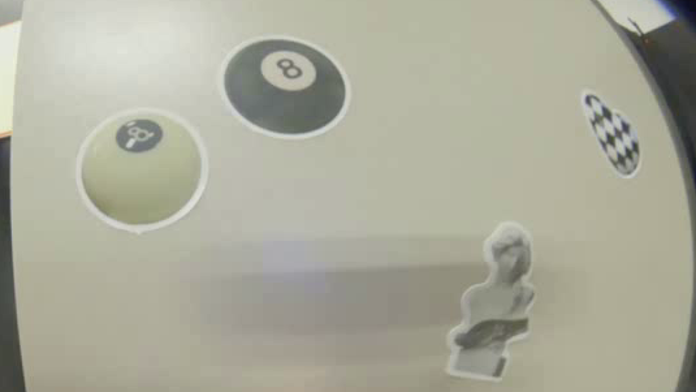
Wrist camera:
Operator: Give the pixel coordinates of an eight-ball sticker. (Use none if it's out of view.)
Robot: (285, 86)
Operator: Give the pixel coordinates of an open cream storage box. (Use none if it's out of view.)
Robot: none
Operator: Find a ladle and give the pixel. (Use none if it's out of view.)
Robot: none
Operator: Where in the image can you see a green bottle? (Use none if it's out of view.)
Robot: none
